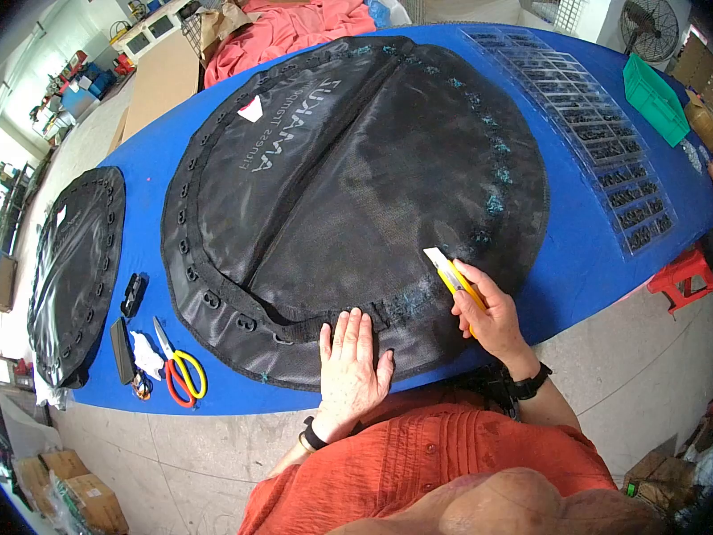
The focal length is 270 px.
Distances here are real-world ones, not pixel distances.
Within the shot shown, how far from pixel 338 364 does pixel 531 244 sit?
0.379 metres

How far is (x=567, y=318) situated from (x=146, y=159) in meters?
1.186

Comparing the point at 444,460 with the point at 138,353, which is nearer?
the point at 444,460

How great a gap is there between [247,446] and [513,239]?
1372mm

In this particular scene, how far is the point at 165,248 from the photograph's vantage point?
1.730ft

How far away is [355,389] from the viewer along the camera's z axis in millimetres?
360

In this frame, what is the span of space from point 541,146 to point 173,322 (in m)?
0.878

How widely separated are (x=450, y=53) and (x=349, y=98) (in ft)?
1.211

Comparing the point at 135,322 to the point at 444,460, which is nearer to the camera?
the point at 444,460

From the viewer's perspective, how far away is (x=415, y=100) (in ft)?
1.767

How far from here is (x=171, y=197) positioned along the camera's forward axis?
22.50 inches

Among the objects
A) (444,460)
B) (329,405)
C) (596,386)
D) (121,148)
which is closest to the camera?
(444,460)

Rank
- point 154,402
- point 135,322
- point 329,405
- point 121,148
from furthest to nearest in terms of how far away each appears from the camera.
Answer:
point 121,148
point 135,322
point 154,402
point 329,405

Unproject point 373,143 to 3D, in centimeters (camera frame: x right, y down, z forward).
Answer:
(3.6, -25.6, 52.2)

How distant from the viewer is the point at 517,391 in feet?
1.147

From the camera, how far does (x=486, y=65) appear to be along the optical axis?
556 mm

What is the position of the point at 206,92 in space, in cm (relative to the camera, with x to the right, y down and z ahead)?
(-52.4, -60.6, 70.3)

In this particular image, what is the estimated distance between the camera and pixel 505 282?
0.400 m

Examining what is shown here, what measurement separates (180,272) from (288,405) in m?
0.351

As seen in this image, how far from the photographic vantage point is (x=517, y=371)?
0.329 meters

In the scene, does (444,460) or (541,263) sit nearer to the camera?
(444,460)

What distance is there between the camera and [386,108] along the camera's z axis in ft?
1.769

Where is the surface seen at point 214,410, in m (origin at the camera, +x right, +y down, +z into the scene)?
(-0.269, 0.273, 0.416)
